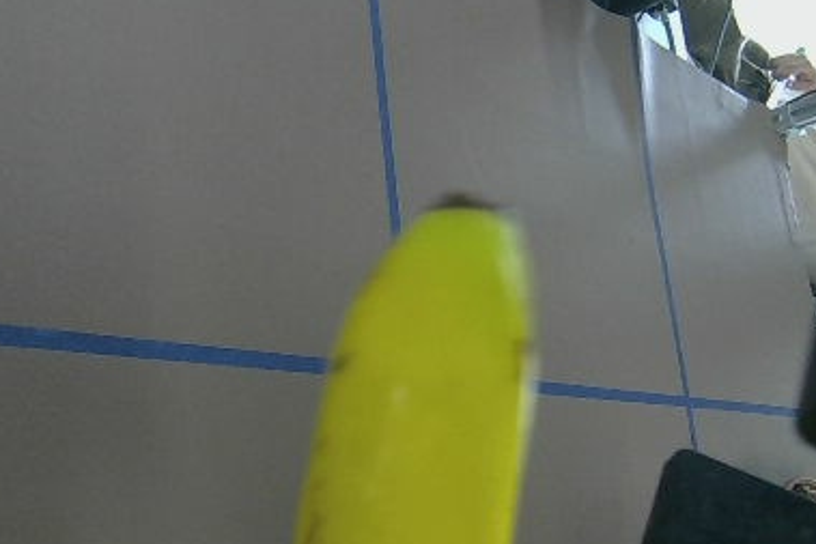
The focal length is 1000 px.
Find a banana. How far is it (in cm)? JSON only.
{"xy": [418, 452], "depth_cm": 14.5}
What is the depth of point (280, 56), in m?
0.638
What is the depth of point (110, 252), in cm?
51.1
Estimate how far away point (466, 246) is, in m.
0.162
